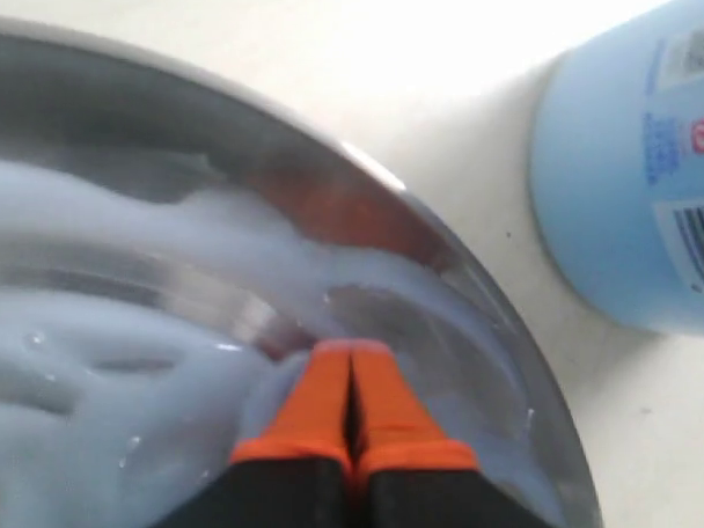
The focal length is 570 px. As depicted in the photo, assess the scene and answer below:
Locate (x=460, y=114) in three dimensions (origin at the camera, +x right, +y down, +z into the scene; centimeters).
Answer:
(2.8, -3.8, 14.4)

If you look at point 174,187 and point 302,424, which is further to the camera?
point 174,187

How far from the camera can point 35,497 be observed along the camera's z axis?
109mm

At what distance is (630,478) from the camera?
0.167 meters

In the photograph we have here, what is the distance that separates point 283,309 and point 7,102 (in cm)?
6.6

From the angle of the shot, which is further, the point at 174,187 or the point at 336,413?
the point at 174,187

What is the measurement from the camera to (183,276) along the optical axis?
0.118m

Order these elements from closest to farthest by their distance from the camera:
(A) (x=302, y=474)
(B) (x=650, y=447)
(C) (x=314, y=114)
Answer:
(A) (x=302, y=474) → (C) (x=314, y=114) → (B) (x=650, y=447)

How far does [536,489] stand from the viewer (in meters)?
0.145

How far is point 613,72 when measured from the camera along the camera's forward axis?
12.9 centimetres

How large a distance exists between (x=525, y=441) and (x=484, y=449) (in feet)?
0.038

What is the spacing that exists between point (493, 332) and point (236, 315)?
6.2cm

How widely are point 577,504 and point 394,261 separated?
81 millimetres

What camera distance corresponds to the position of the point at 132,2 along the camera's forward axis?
4.54 inches

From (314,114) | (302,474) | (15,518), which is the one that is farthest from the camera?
(314,114)

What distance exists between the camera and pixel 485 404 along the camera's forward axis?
140mm

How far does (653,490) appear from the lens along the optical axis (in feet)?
0.559

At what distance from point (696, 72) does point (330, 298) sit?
8.6 cm

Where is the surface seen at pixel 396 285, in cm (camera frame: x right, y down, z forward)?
(1.0, 0.5, 13.3)

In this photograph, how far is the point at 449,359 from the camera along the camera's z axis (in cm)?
13.7

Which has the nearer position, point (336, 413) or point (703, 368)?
point (336, 413)

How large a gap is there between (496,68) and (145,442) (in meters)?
0.122

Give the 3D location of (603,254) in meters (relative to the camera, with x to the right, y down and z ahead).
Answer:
(0.059, -0.002, 0.134)
